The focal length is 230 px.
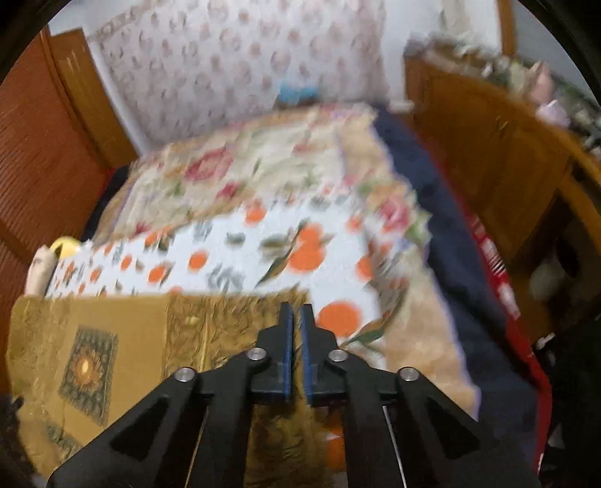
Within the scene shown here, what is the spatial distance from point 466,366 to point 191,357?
0.43 m

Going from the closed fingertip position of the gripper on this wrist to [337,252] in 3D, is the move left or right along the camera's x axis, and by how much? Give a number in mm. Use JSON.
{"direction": "right", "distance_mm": 31}

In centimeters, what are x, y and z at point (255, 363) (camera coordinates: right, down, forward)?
(-1.4, 4.2, 7.6)

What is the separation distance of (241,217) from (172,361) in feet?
0.47

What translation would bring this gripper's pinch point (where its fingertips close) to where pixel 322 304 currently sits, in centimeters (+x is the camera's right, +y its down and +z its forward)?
(1.7, 0.0, 2.1)

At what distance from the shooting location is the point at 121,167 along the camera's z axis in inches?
40.28

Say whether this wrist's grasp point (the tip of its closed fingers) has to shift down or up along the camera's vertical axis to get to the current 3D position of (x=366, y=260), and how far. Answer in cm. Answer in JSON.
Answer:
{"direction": "up", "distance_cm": 2.8}

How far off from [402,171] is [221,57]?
165.0cm

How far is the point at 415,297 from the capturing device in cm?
40.6

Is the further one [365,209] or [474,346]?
[365,209]

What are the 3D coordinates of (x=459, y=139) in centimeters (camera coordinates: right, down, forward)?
(97.8, -65.2, 100.2)

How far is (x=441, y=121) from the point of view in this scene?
113.0 centimetres

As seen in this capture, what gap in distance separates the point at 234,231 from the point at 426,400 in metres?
0.20

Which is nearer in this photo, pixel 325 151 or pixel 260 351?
pixel 260 351

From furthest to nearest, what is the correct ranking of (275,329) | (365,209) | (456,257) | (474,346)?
(365,209) → (456,257) → (474,346) → (275,329)

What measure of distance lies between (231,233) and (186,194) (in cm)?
72.3

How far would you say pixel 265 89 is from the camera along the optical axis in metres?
1.52

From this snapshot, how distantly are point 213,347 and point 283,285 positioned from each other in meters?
0.07

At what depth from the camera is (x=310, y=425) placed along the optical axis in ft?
0.32

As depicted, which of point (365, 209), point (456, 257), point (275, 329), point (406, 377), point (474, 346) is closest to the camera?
point (406, 377)

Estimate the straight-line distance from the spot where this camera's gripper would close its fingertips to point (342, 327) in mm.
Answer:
33

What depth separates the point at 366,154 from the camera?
28.39 inches

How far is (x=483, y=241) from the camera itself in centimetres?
44.8

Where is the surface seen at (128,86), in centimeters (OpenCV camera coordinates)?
(-146.3, -143.6, 124.5)

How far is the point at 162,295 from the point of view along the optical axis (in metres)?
0.18

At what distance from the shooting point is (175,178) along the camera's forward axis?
93.2cm

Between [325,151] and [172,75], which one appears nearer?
[325,151]
